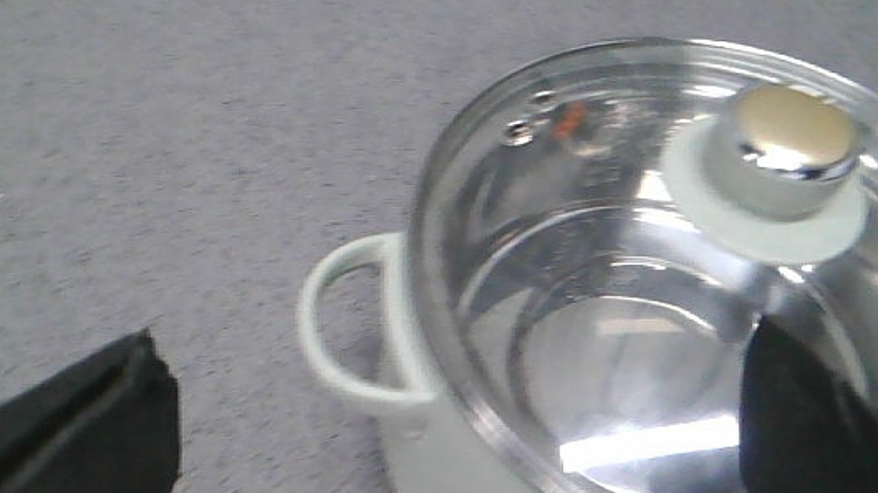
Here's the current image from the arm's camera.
[INFO] width of the silver knob at column 779, row 151 in scene (centimetres): 4.2
